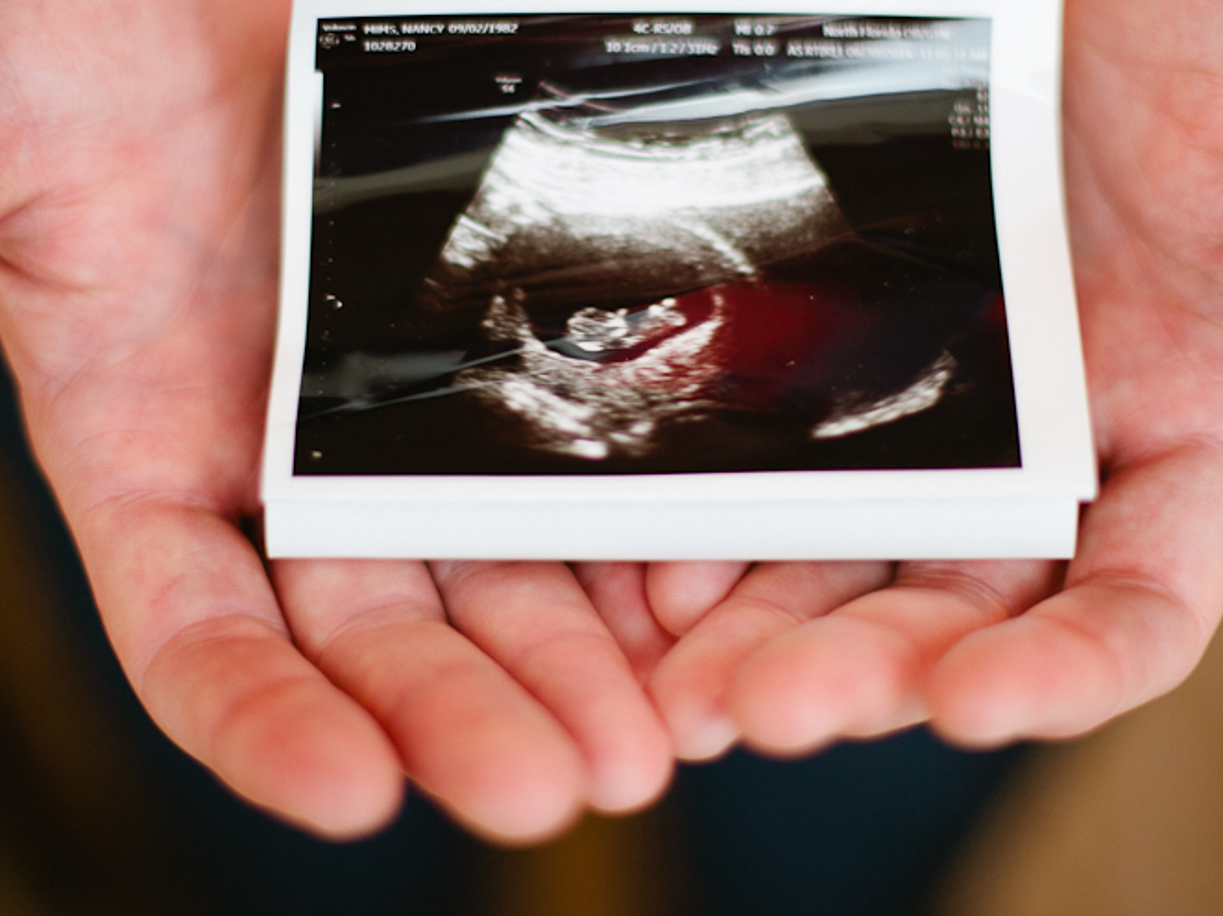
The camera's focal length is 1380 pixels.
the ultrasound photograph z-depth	19 cm.
